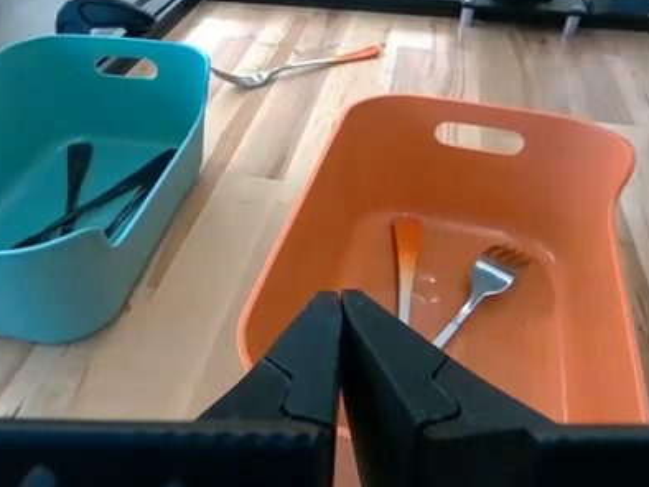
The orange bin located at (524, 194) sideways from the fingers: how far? 12.0 centimeters right.
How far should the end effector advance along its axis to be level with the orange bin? 19.6 centimeters.
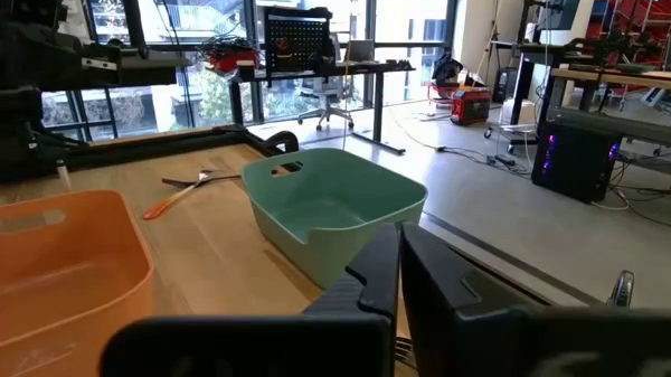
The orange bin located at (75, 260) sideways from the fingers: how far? 30.7 centimeters left.
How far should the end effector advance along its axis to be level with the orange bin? 21.7 centimeters.
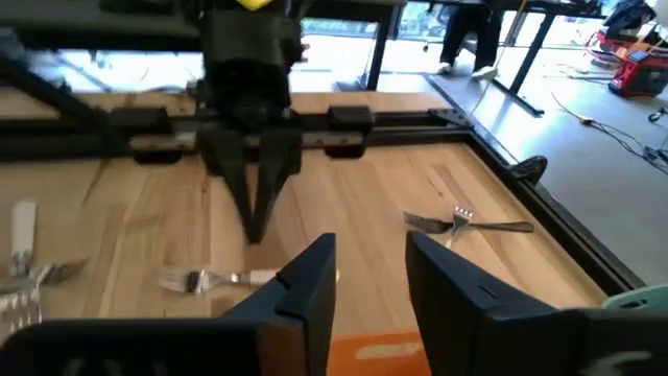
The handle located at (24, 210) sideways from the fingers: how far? 33.0 centimeters left.
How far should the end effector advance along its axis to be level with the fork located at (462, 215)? 29.7 centimeters.
